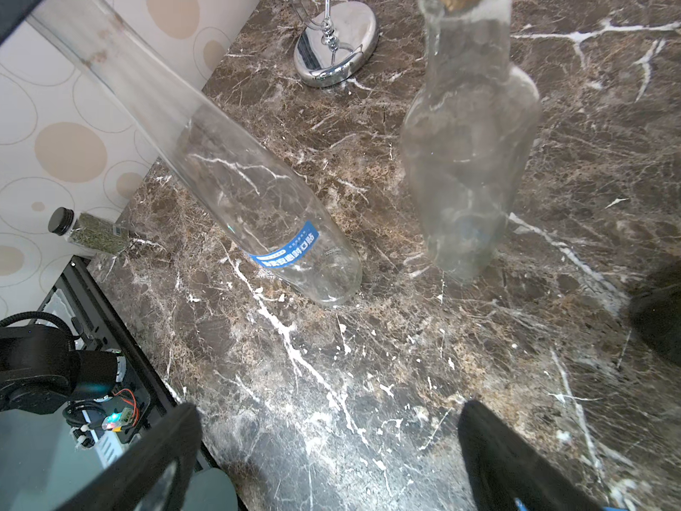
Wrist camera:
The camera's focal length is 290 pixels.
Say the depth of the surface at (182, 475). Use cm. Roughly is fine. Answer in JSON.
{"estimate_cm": 8}
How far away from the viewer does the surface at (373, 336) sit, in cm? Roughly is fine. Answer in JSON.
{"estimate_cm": 31}
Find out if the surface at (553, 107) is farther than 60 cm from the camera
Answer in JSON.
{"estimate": false}
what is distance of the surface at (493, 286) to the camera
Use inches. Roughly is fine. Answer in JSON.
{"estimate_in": 11}
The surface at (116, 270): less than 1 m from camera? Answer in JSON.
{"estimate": true}
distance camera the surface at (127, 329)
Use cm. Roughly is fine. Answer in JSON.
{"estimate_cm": 46}
